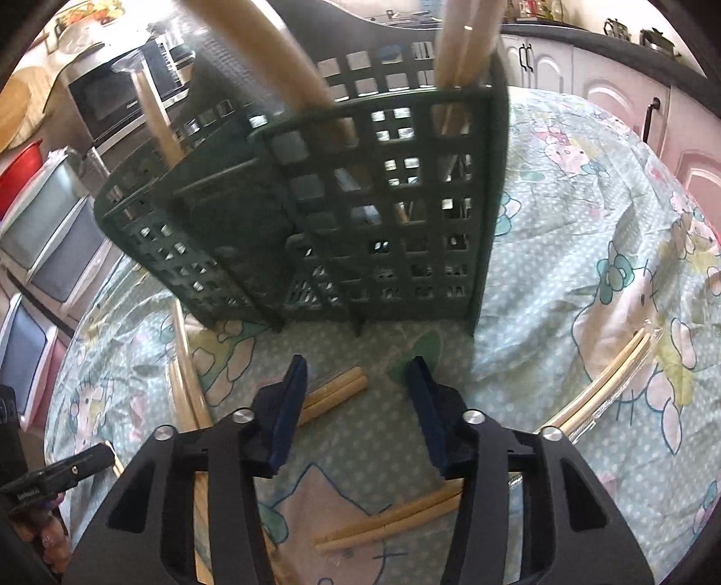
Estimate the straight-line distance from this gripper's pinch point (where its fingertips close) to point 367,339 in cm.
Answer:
1.7

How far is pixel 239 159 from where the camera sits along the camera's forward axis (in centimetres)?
11.5

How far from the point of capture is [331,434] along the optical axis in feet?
0.359

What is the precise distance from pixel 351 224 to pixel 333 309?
0.191 feet

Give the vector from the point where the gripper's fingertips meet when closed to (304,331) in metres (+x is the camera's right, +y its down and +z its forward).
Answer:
(-0.030, -0.018, 0.016)

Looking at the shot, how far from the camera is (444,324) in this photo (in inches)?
5.06

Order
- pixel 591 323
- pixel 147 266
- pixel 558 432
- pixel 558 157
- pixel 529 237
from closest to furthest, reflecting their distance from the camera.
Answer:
1. pixel 558 432
2. pixel 591 323
3. pixel 147 266
4. pixel 529 237
5. pixel 558 157

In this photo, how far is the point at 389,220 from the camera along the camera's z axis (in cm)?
8.2

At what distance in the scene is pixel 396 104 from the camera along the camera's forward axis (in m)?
0.051

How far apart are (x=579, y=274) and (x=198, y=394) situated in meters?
0.225

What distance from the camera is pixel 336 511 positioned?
0.289ft

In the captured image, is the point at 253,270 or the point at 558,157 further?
the point at 558,157

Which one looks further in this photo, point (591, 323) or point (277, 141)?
point (591, 323)

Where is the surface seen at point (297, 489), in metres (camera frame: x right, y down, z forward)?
(-0.026, 0.084, 0.097)

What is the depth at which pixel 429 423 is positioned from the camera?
81 mm

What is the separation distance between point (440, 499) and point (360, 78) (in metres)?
0.178

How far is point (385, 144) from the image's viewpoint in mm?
60

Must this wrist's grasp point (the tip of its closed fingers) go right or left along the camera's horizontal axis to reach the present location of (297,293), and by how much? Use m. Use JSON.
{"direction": "left", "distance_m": 0.032}

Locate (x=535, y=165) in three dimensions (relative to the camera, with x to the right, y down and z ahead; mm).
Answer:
(152, -113, 183)

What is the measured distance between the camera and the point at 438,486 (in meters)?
0.086

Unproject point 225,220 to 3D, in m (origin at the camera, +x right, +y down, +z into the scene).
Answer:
(-0.049, -0.028, 0.092)

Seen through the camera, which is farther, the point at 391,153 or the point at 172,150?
the point at 172,150

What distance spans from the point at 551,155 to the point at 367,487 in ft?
0.950

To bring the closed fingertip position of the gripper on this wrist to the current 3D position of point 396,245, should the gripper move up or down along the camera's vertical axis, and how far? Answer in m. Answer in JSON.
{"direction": "up", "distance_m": 0.053}

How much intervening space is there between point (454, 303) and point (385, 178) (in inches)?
2.65

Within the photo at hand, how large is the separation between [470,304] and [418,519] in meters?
0.092

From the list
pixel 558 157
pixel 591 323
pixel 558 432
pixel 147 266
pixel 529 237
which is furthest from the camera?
pixel 558 157
